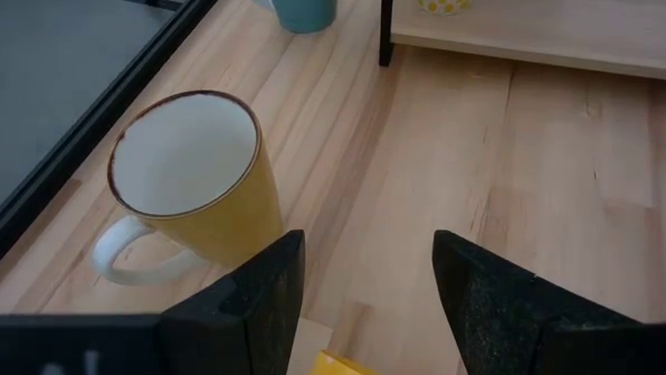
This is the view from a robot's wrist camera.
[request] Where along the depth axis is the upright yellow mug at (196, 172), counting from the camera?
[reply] 21.4 centimetres
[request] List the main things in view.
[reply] mugs, wooden tabletop, raised wooden shelf, black gripper fingers
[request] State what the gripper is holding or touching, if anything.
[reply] The gripper's jaws are open and it isn't holding anything.
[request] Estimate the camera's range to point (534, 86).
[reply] 37.9 centimetres
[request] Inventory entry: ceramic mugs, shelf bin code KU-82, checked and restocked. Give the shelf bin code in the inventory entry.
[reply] KU-82
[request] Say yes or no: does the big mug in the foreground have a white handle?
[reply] yes
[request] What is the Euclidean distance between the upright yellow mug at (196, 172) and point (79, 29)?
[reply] 232.4 centimetres
